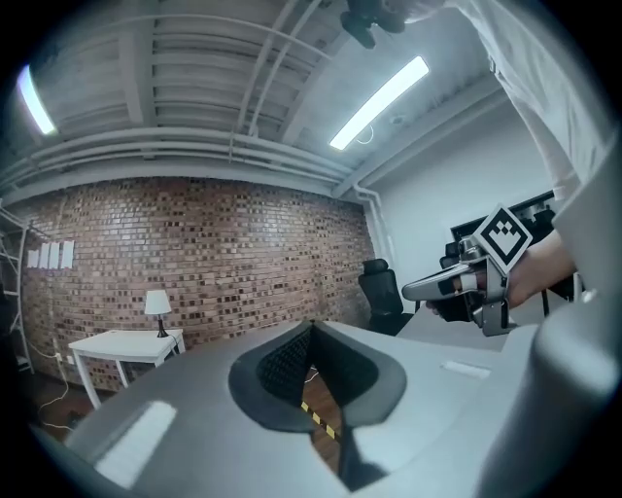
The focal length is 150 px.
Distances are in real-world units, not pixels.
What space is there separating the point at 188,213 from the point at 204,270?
25.45 inches

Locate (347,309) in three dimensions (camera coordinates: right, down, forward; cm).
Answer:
(54.8, 91.1, 203.4)

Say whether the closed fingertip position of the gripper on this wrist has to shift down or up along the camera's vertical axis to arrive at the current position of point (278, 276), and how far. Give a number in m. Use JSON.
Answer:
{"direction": "down", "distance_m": 0.275}

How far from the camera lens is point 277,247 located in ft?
5.664

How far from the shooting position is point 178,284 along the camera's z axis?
3.546 ft

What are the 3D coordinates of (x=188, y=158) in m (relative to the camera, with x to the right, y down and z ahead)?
(-1.532, -1.133, 1.344)

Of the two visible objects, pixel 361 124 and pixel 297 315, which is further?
pixel 297 315

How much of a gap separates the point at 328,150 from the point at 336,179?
49.2 cm

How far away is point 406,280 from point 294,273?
1.802 metres

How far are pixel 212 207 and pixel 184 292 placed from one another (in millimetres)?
932

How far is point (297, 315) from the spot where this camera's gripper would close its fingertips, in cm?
170.3

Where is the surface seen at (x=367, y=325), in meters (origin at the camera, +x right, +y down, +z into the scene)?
(0.953, 1.280, 2.172)

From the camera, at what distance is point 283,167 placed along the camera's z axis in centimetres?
180.1

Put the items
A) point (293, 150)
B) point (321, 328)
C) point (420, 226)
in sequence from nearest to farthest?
point (321, 328), point (293, 150), point (420, 226)

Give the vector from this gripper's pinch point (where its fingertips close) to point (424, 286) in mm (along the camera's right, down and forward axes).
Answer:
(153, 1, 63)

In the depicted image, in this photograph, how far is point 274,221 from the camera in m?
1.795

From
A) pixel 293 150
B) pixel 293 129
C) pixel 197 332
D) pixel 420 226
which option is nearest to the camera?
pixel 197 332

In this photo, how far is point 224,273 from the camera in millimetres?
1343

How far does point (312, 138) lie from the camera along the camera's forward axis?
72.49 inches

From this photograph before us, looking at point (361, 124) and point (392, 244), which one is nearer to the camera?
point (361, 124)

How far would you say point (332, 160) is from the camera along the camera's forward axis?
2.301 metres

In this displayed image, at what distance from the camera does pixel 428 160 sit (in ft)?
5.624

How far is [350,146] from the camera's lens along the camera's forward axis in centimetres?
204.6

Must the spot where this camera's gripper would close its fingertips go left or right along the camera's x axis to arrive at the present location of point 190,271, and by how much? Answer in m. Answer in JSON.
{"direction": "left", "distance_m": 1.156}

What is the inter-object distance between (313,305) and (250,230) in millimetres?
1198

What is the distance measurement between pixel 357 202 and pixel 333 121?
1629mm

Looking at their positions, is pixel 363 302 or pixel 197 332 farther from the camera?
pixel 363 302
